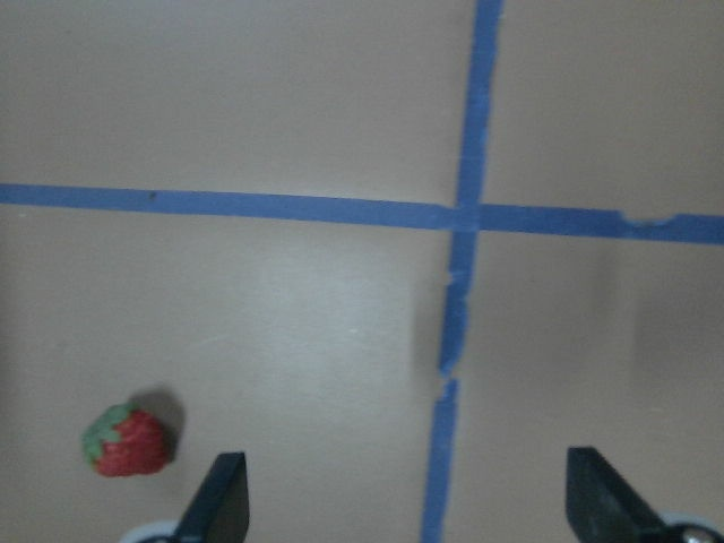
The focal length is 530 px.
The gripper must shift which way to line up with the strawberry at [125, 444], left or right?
Left, that's it.

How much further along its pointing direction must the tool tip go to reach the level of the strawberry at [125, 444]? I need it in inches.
Around 2.7 inches to go.

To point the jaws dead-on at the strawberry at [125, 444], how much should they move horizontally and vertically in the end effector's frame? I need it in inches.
Move the gripper 4.7 inches left and 1.0 inches down.

